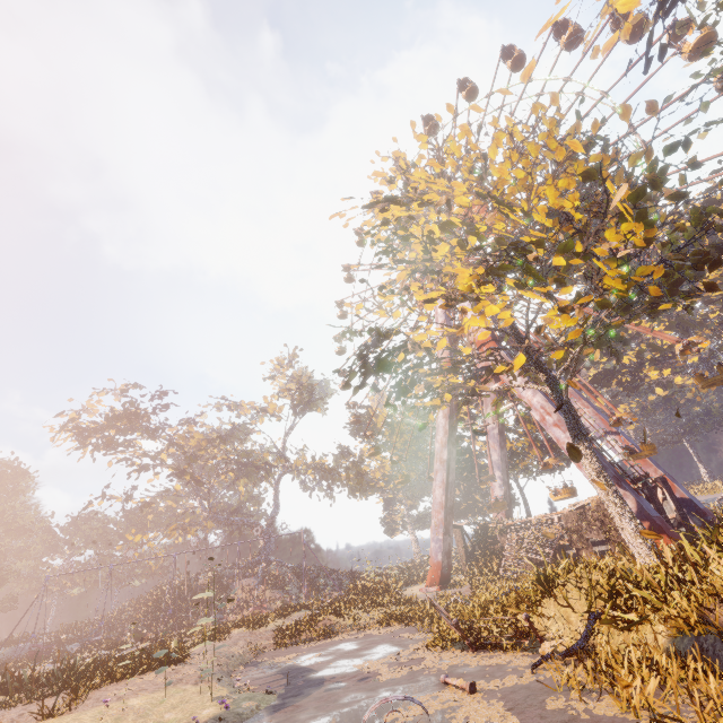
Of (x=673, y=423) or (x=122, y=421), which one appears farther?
(x=673, y=423)

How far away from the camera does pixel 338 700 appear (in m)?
8.20

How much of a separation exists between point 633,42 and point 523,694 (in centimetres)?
3960

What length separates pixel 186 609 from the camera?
36.2m

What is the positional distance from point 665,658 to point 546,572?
11.8ft

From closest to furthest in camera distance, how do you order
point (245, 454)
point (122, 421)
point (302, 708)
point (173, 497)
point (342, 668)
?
1. point (302, 708)
2. point (342, 668)
3. point (122, 421)
4. point (245, 454)
5. point (173, 497)

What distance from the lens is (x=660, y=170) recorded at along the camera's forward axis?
11055 millimetres

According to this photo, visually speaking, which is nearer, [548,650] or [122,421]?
[548,650]

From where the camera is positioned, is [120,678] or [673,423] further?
[673,423]

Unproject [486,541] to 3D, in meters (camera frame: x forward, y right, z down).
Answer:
(26.25, 9.06, 13.08)

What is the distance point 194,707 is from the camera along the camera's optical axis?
29.1ft

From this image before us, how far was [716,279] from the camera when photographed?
38.0 m

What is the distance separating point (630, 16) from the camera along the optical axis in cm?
2720

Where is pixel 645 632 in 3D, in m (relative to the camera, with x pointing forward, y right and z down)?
(7.92, 6.23, 5.93)

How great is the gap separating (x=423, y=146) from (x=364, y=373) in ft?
26.7

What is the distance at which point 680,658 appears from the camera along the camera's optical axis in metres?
6.23

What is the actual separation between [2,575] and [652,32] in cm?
7760

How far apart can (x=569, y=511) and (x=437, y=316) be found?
59.3 ft

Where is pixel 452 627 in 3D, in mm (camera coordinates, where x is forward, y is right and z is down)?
(10914, 2746, 8032)

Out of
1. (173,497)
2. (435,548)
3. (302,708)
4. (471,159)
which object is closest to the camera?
(302,708)

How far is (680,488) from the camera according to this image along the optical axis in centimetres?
2248

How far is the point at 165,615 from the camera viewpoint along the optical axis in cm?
3578

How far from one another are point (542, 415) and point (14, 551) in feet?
275
